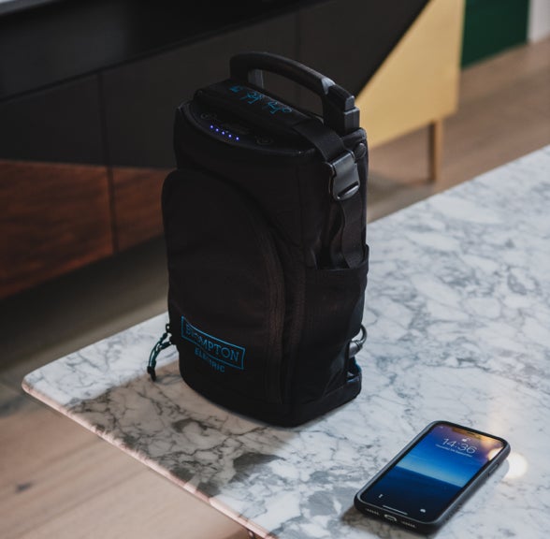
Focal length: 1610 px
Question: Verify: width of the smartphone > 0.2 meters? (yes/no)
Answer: no

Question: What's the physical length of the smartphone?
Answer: roughly 0.15 meters

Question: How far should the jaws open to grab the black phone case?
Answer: roughly 0.08 meters

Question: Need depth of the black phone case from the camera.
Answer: roughly 1.51 meters

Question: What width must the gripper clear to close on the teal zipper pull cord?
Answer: roughly 0.01 meters

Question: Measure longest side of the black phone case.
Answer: roughly 0.15 meters

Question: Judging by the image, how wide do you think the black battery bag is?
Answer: roughly 0.20 meters

